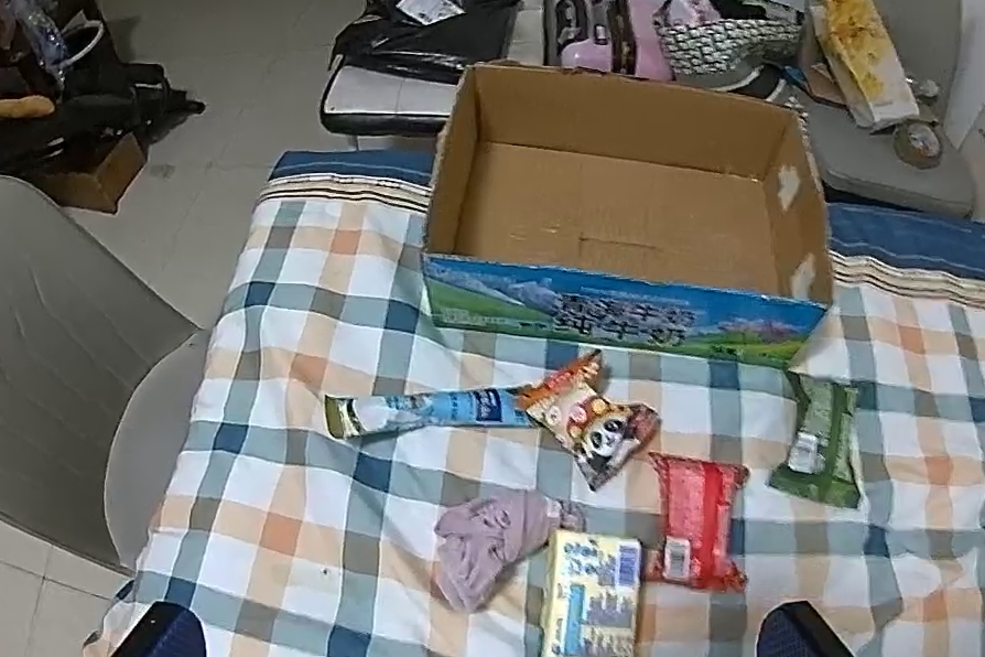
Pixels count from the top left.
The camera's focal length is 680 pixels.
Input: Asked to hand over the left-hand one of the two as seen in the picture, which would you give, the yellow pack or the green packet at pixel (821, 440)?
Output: the yellow pack
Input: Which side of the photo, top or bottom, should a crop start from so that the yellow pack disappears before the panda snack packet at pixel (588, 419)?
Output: bottom
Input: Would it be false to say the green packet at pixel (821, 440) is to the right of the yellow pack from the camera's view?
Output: no
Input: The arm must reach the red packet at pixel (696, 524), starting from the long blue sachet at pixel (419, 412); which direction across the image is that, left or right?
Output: right
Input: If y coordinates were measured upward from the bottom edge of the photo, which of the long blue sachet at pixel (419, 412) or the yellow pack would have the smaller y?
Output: the yellow pack
